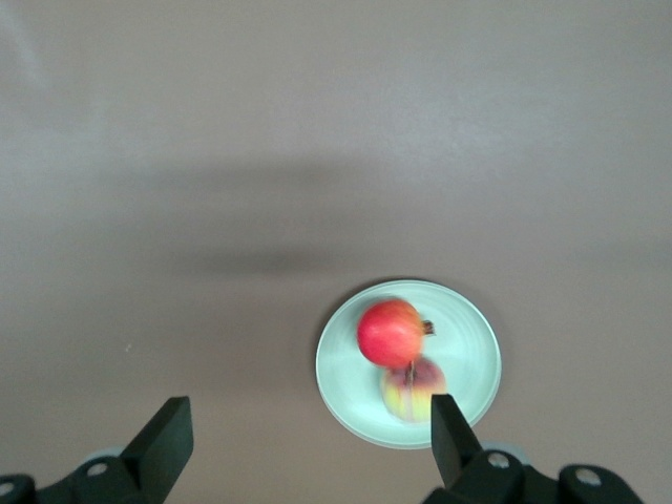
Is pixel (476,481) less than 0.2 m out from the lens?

yes

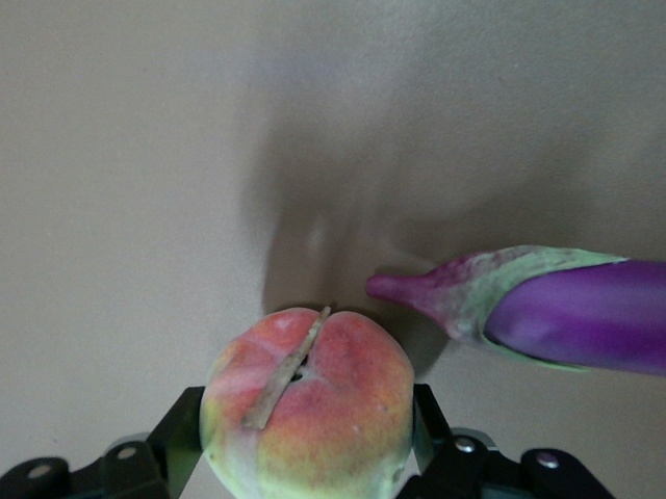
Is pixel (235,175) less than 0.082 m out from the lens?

no

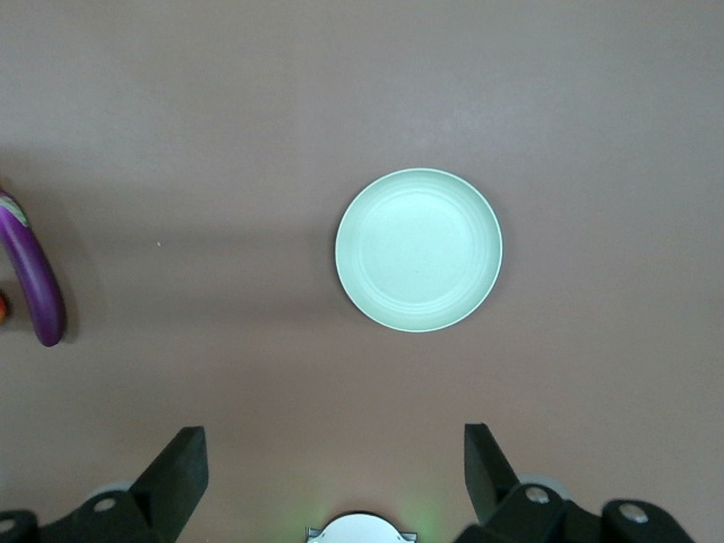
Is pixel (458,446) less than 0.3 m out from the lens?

no

